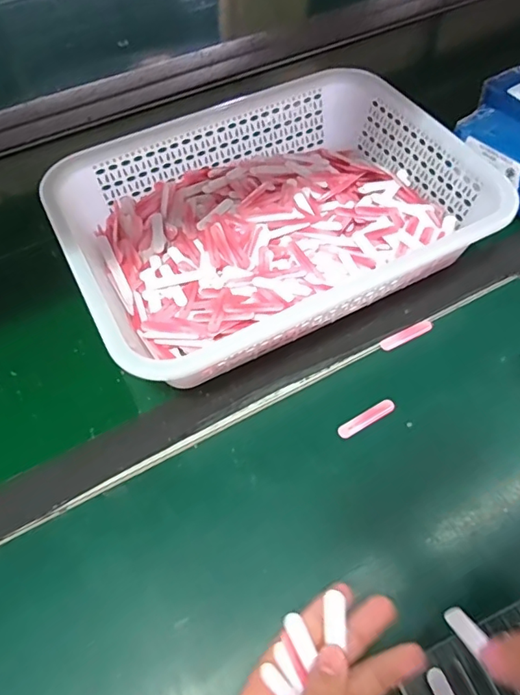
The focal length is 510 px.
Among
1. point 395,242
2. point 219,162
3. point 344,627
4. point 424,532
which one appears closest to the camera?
point 344,627

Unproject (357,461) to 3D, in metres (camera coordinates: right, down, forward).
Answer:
(0.073, 0.085, 0.388)

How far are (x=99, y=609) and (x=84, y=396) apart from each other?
0.535ft

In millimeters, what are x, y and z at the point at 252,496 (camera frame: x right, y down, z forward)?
(-6, 108, 375)

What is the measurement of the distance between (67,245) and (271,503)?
25.6 cm

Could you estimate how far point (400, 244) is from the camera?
0.475 metres

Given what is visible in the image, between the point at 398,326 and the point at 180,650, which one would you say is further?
the point at 398,326

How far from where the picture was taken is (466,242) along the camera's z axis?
43.5 centimetres

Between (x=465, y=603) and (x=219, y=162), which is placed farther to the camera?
(x=219, y=162)

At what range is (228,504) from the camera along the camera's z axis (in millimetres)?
372

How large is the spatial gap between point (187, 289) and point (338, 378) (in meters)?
0.155

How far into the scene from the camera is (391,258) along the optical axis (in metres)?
0.474

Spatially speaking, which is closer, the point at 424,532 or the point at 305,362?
the point at 424,532

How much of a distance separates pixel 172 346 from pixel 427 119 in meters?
0.323

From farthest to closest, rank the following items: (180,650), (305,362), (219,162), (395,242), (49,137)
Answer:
(49,137)
(219,162)
(395,242)
(305,362)
(180,650)

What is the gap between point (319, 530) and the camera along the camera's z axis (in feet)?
1.202

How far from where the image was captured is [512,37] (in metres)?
1.591

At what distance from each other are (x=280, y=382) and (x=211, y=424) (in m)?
0.065

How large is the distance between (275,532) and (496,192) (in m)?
0.333

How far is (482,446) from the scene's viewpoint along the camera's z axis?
39.6 centimetres

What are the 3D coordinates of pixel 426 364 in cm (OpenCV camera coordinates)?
(14.0, 1.4, 43.3)

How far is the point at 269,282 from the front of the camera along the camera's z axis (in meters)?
0.456

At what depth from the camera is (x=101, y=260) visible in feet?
1.553
